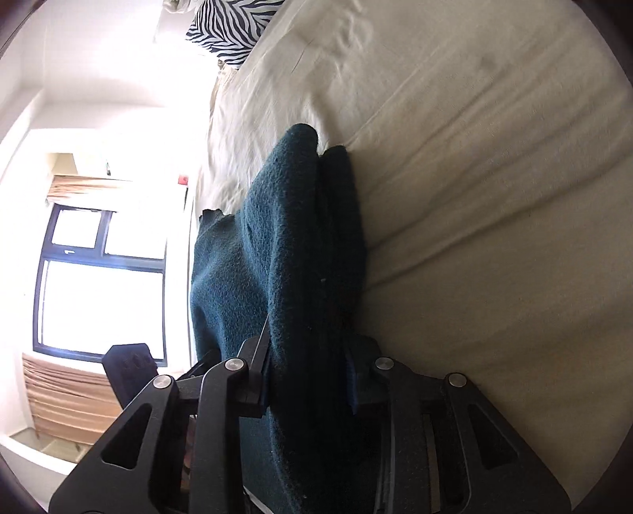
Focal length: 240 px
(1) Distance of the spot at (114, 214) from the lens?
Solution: 7.3 feet
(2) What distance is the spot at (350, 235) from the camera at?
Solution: 0.4 feet
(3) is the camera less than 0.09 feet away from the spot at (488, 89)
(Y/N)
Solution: N
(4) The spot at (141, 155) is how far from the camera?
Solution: 6.6 feet
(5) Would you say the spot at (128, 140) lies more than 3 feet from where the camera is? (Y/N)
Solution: Y
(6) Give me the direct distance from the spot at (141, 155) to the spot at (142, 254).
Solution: 3.7 feet
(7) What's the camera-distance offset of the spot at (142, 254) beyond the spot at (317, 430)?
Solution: 7.3 feet
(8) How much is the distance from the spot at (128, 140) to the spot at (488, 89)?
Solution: 9.2 feet
